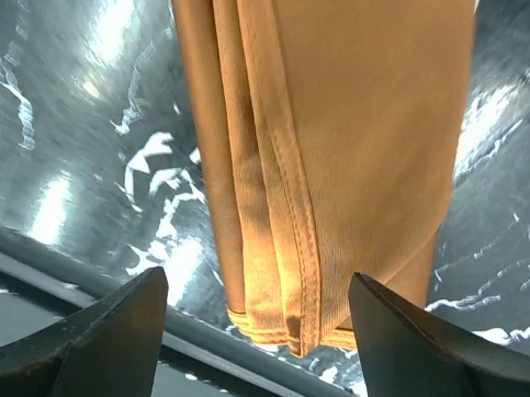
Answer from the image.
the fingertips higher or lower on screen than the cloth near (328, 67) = lower
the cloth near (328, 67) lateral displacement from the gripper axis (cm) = right by 2.3
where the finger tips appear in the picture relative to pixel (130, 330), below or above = above
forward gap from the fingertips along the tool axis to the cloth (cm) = 3.9
